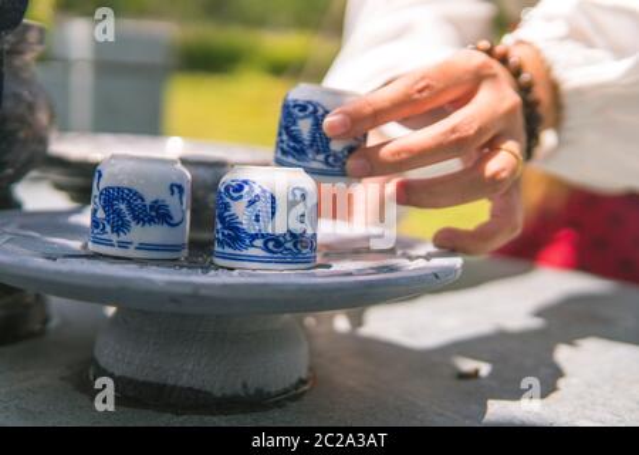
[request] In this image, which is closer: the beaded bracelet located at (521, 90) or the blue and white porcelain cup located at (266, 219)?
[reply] The blue and white porcelain cup, it seems.
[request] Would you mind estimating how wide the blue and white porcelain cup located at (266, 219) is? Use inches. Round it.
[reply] Best guess: 2 in.
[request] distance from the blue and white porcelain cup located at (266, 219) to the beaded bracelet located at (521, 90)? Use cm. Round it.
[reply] They're about 20 cm apart.
